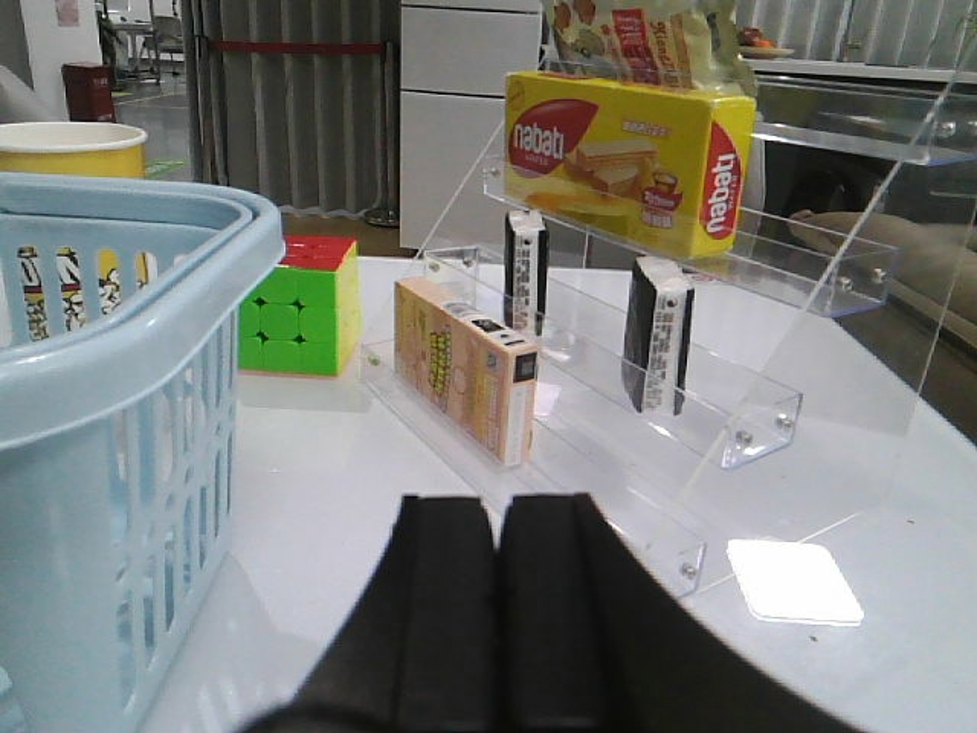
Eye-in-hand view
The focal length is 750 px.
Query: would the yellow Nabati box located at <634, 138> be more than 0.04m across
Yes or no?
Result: yes
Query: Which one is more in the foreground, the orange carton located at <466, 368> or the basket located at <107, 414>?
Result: the basket
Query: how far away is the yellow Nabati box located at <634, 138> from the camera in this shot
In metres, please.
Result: 0.459m
